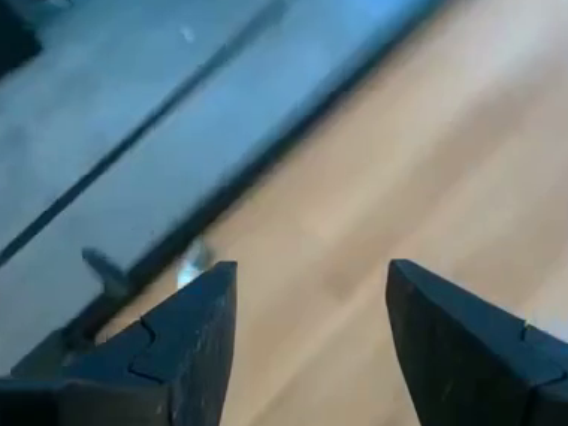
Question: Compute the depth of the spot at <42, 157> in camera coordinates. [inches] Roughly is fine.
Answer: Roughly 81 in.

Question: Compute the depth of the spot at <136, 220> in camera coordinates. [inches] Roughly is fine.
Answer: Roughly 66 in.

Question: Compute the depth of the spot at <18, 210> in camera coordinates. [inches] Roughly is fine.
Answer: Roughly 76 in.

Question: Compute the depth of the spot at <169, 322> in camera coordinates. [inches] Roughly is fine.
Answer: Roughly 3 in.

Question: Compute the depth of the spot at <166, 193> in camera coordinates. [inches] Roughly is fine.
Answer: Roughly 67 in.

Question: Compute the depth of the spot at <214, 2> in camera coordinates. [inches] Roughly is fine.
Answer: Roughly 86 in.

